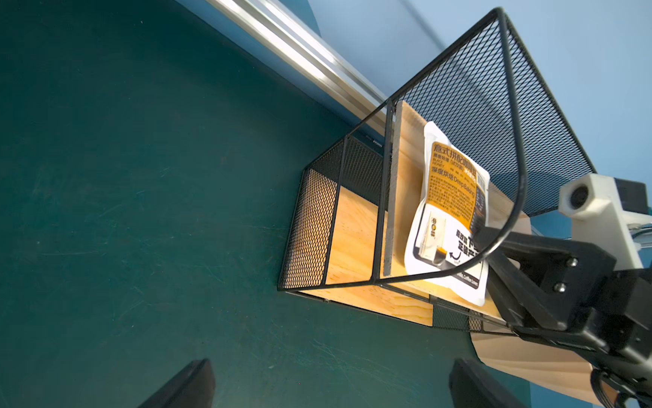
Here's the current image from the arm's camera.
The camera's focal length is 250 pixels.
Estimate depth: the shelf near (350, 241). Measure in centimeters. Format: JSON
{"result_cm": 34.8}

The point at (201, 65) vs the point at (213, 286): is the first one farther from the camera? Format: JSON
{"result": true}

Compared with the point at (633, 49), is the point at (602, 148) farther from the camera? Format: JSON
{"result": true}

